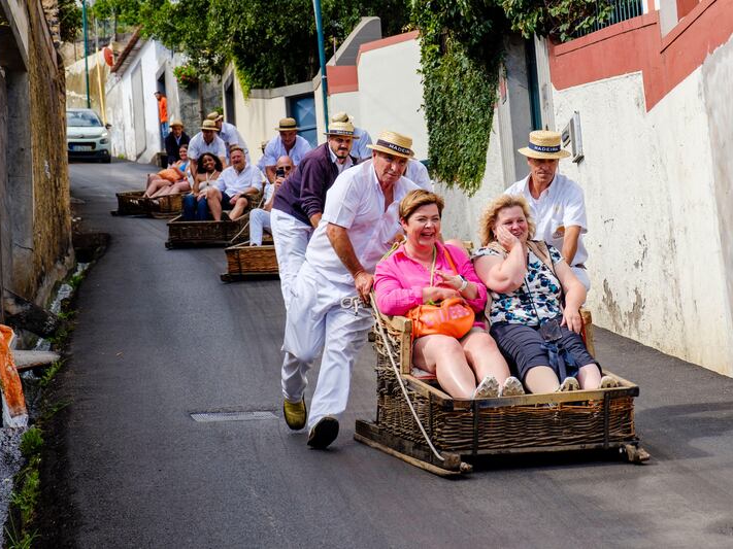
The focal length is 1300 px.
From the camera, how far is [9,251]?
1241 cm

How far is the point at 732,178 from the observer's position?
9.22 meters

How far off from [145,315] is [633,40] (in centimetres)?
552

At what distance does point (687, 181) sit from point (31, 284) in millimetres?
6647

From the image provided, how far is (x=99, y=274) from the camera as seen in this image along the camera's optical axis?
1641cm

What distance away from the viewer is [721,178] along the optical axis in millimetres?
9485

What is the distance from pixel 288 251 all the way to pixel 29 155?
18.9ft

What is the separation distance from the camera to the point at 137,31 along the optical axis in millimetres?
49266

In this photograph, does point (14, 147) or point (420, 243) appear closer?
point (420, 243)

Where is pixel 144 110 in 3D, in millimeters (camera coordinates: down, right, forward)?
(-6390, -8640, 50486)

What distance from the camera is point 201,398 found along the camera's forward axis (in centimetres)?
922

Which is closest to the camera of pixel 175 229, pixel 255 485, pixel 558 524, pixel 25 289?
pixel 558 524

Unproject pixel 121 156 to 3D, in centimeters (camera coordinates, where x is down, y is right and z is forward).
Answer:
(-506, -1047, 5525)

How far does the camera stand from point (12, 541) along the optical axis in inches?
233

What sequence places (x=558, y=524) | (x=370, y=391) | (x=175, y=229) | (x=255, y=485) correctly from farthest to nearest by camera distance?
1. (x=175, y=229)
2. (x=370, y=391)
3. (x=255, y=485)
4. (x=558, y=524)

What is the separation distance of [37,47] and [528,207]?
943 centimetres

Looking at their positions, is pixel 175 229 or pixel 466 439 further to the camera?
pixel 175 229

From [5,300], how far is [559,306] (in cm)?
515

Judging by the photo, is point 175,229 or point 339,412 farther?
point 175,229

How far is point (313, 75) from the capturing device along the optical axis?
32.8 metres

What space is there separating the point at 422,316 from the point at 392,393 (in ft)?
1.55

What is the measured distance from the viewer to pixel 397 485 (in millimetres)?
6490

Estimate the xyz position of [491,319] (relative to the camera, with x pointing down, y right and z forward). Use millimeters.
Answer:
(267, 734, 7640)
